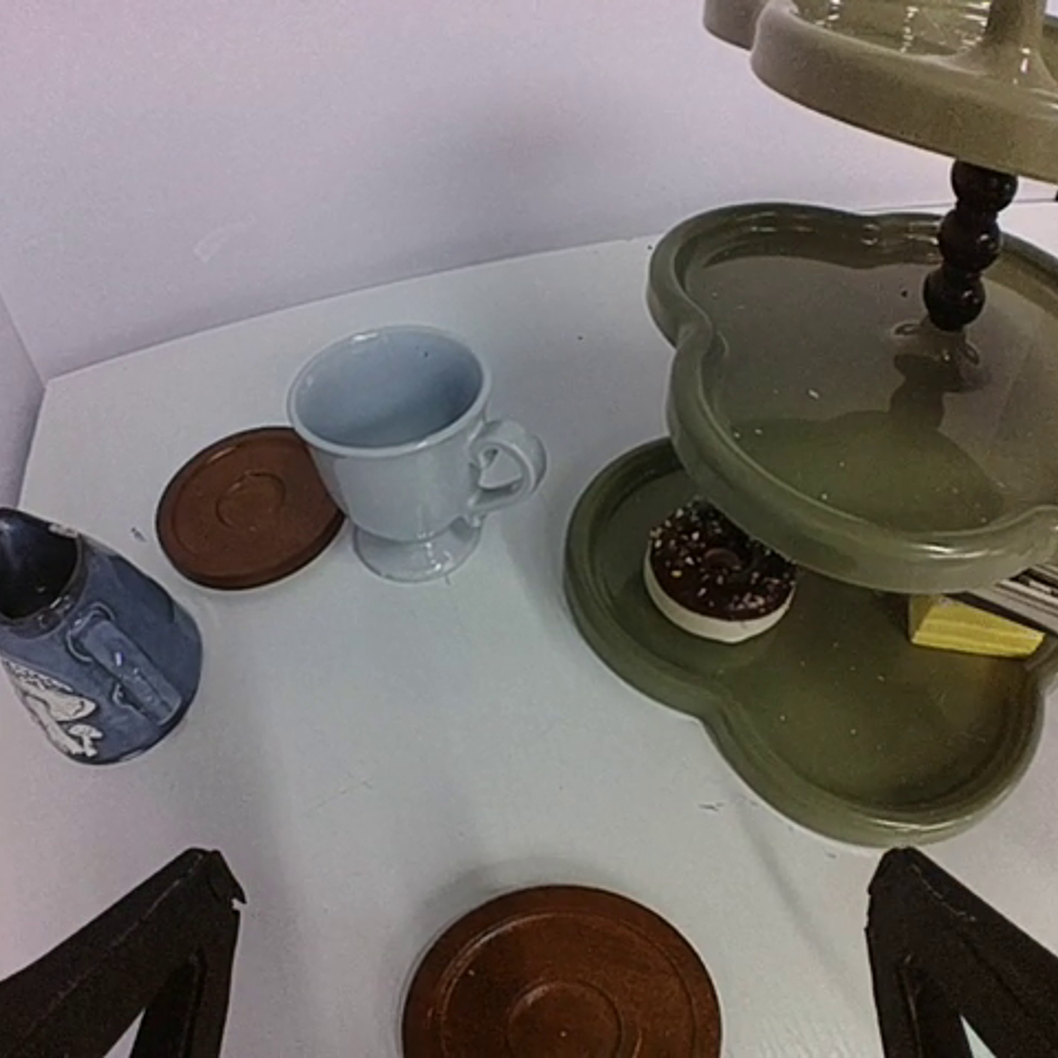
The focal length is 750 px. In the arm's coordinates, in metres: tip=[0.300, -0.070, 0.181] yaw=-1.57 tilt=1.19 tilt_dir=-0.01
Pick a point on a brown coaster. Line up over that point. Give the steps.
Brown coaster: pixel (556, 970)
Going straight down, the gripper lands at: (552, 1010)
Offset right in the image ~ 0.001 m
Offset up in the image ~ 0.015 m
Image right, in the arm's axes = (cos(yaw), sin(yaw)) = (cos(-1.57), sin(-1.57)) = (0.001, -1.000)
Image up, in the arm's axes = (-sin(yaw), cos(yaw)) = (1.000, 0.001)
Move = offset right * image right + offset up * image up = 0.001 * (0.001, -1.000) + 0.015 * (1.000, 0.001) = (0.015, -0.001) m
New position = tip + move = (0.300, -0.070) + (0.015, -0.001) = (0.315, -0.071) m
Distance to move = sqrt(0.015**2 + (-0.001)**2) = 0.015 m
Lined up to begin with (within 0.02 m)? 0.015 < 0.02, so yes
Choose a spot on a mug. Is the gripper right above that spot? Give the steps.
Mug: pixel (389, 402)
Going straight down, the gripper lands at: (552, 1010)
Offset right in the image ~ -0.077 m
Offset up in the image ~ 0.250 m
Image right, in the arm's axes = (cos(yaw), sin(yaw)) = (cos(-1.57), sin(-1.57)) = (0.001, -1.000)
Image up, in the arm's axes = (-sin(yaw), cos(yaw)) = (1.000, 0.001)
Move = offset right * image right + offset up * image up = -0.077 * (0.001, -1.000) + 0.250 * (1.000, 0.001) = (0.250, 0.077) m
New position = tip + move = (0.300, -0.070) + (0.250, 0.077) = (0.550, 0.007) m
Distance to move = sqrt(0.250**2 + 0.077**2) = 0.262 m
Lined up (within 0.02 m)? 0.262 >= 0.02, so no
